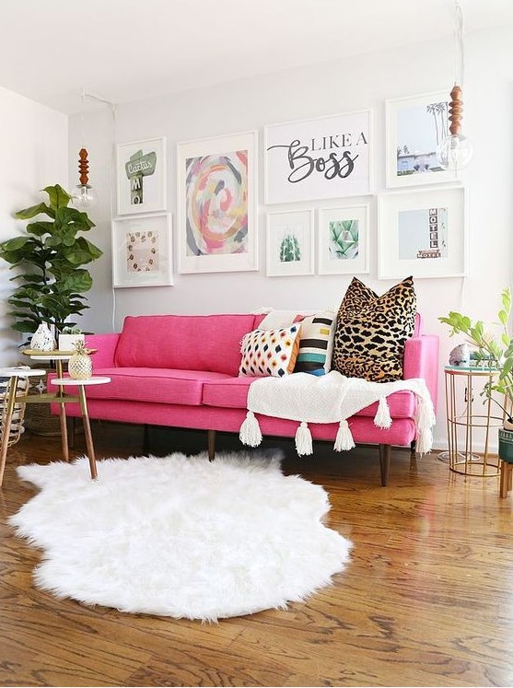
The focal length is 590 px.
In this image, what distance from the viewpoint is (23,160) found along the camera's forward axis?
4594mm

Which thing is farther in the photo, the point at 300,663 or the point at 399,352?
the point at 399,352

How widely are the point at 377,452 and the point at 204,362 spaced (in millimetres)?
1251

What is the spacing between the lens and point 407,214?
3.76m

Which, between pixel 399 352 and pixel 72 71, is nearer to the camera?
pixel 399 352

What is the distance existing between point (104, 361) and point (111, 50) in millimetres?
2054

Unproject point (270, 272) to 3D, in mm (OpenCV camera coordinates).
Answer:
(98, -511, 4180)

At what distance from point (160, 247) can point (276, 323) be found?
1.41 m

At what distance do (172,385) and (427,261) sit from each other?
5.85 feet

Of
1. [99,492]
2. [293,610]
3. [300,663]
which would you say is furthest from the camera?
[99,492]

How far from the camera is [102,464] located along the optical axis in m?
3.15

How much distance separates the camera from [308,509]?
235cm

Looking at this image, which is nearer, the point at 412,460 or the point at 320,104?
the point at 412,460

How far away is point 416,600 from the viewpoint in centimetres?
163

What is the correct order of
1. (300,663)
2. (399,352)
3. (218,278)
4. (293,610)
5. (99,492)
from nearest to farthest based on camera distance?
(300,663)
(293,610)
(99,492)
(399,352)
(218,278)

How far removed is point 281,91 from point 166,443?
8.47ft

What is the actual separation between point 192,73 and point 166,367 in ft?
6.92

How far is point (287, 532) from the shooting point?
6.82ft

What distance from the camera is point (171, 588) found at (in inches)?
64.8

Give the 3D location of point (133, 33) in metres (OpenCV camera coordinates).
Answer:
(-0.76, -1.91, 3.61)

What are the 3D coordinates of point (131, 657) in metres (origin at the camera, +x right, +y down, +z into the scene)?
(-0.29, 0.72, 1.34)

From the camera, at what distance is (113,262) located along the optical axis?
15.7 ft

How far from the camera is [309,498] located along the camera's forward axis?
2516mm
